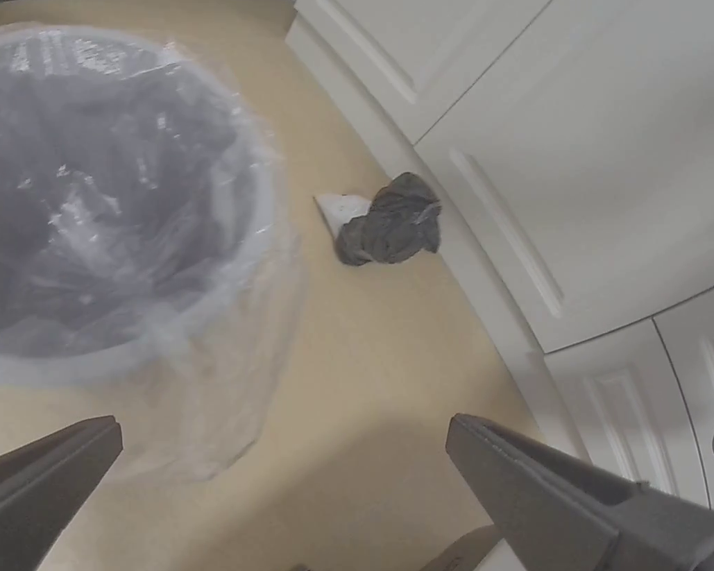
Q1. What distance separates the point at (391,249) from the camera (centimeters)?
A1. I'd estimate 43 centimeters.

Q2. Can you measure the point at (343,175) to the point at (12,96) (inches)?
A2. Estimated: 19 inches.

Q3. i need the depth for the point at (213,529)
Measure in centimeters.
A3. It's roughly 30 centimeters from the lens.

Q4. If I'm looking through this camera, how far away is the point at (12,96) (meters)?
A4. Roughly 0.14 meters.

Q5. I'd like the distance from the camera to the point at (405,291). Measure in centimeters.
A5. Looks like 57 centimeters.

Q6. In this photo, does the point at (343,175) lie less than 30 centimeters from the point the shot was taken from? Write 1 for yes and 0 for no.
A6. 0

